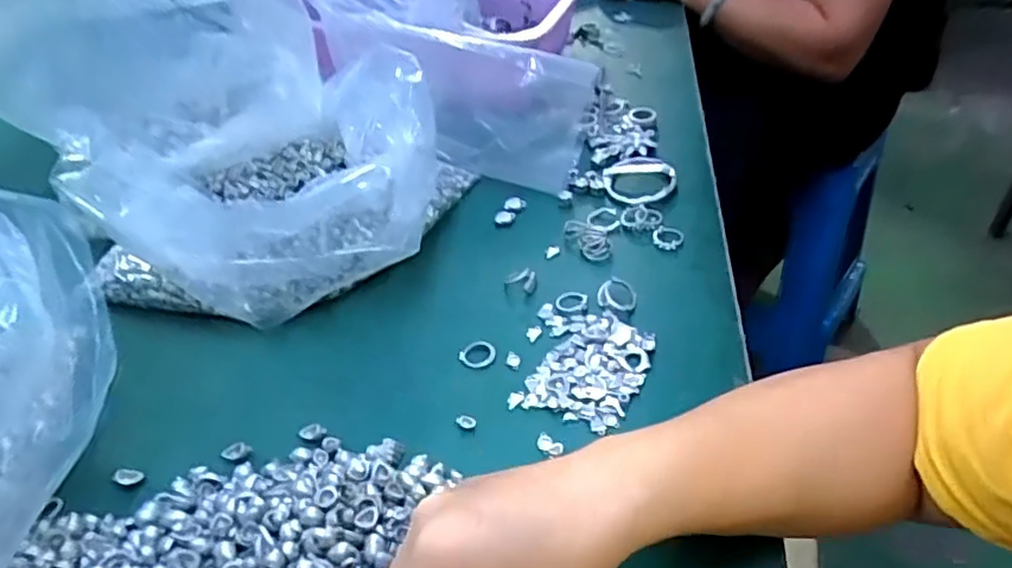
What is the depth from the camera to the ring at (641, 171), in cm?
55.3
